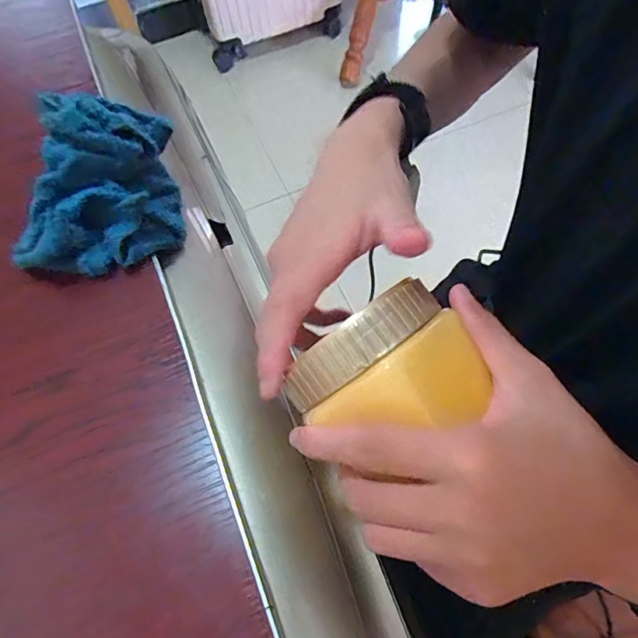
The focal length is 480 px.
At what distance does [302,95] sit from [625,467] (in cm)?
201.6

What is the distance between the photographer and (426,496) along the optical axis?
18.7 cm

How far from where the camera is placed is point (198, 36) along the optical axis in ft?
5.722

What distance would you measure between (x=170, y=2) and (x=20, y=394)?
6.051 feet

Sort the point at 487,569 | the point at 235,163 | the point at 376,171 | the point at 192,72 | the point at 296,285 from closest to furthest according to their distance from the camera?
the point at 487,569 → the point at 296,285 → the point at 376,171 → the point at 192,72 → the point at 235,163

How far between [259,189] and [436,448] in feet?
7.209

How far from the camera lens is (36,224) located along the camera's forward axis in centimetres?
32.8

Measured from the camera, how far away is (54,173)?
0.324 metres

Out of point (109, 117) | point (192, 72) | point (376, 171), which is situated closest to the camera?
point (376, 171)

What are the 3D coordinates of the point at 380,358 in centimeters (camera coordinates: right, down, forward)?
(2.8, 1.9, 20.9)

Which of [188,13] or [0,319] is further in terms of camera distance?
[188,13]

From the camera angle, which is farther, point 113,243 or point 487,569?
point 113,243

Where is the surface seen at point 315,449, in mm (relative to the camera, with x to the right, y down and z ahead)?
(-1, 60, 210)

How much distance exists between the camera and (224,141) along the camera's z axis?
2.014 m

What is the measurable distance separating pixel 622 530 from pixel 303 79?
1.994 metres

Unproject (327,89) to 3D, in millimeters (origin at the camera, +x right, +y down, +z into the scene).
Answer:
(42, -882, 2027)

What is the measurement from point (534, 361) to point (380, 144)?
0.164 meters

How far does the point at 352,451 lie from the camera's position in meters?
0.195

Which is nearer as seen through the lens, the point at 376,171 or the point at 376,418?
the point at 376,418

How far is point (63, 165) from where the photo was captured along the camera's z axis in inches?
12.79

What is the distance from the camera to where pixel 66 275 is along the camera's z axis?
1.111ft

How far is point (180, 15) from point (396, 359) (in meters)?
1.953

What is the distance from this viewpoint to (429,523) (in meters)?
0.185
